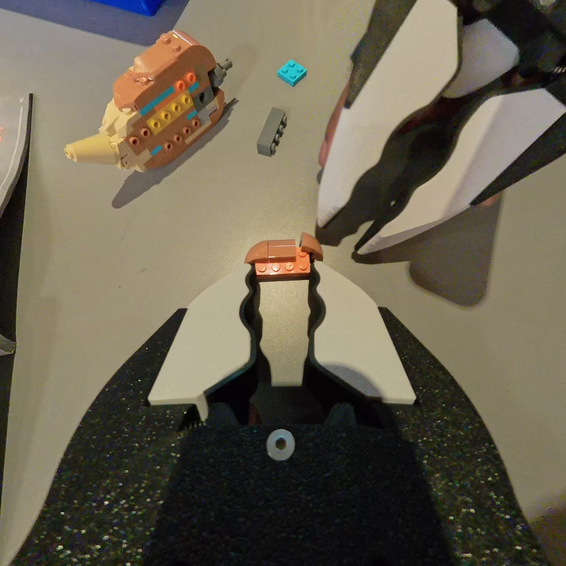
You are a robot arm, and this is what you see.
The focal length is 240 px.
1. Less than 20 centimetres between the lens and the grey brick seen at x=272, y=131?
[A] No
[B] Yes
[B] Yes
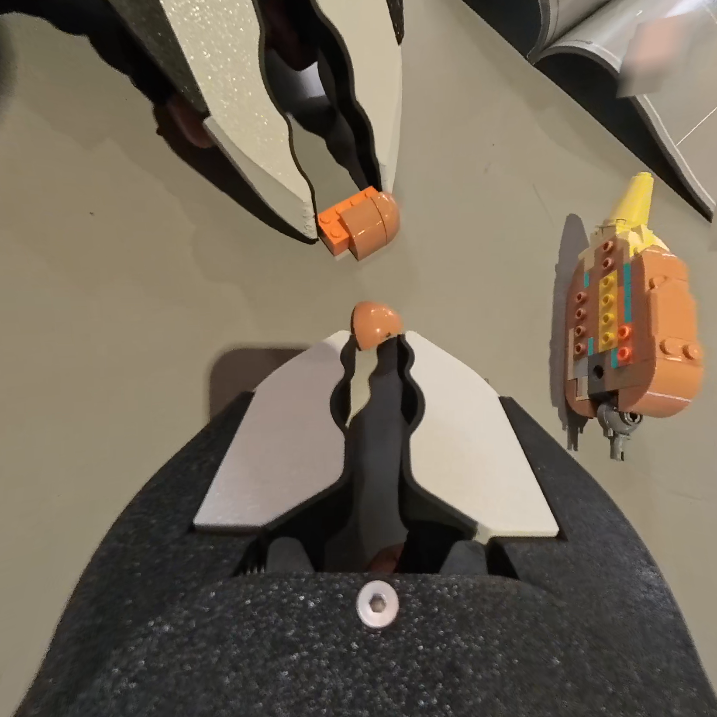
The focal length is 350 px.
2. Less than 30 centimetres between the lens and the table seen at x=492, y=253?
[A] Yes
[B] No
[A] Yes
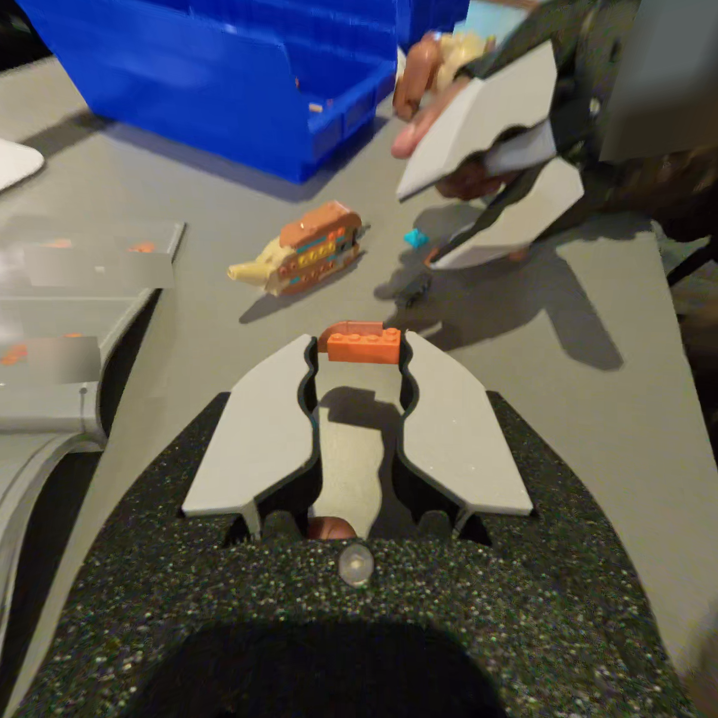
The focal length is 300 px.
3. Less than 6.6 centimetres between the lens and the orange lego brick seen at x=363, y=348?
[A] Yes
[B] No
[B] No
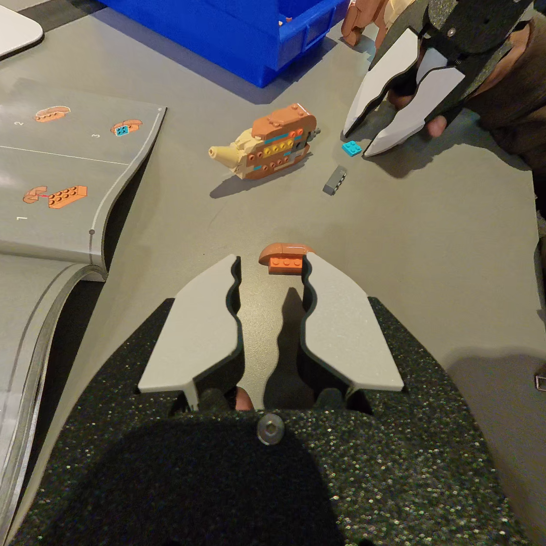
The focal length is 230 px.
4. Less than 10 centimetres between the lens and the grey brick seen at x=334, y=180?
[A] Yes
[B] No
[B] No
